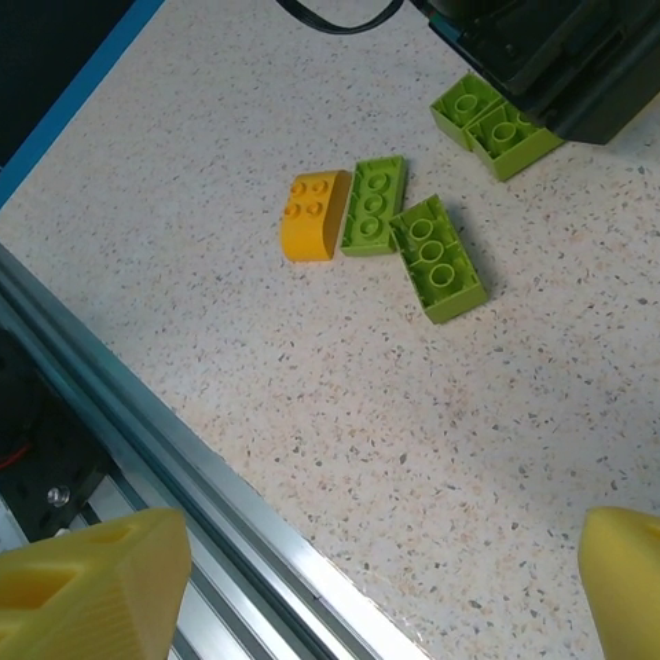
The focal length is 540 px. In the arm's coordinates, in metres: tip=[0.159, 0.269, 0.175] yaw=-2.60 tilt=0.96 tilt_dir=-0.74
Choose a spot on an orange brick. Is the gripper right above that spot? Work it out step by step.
Orange brick: at (314, 215)
Spot straight below the gripper: (530, 567)
Gap right in the image ≈ -0.099 m
Gap up in the image ≈ 0.197 m
Image right, in the arm's axes = (cos(yaw), sin(yaw)) = (cos(-2.60), sin(-2.60)) = (-0.857, -0.516)
Image up, in the arm's axes = (-sin(yaw), cos(yaw)) = (0.516, -0.857)
Move = gap right × image right + gap up × image up = -0.099 × (-0.857, -0.516) + 0.197 × (0.516, -0.857) = (0.186, -0.118) m
New position = tip + move = (0.159, 0.269) + (0.186, -0.118) = (0.345, 0.151) m
Distance to move = √(0.186² + (-0.118)²) = 0.220 m
Lined up (within 0.02 m)? 0.220 ≥ 0.02, so no
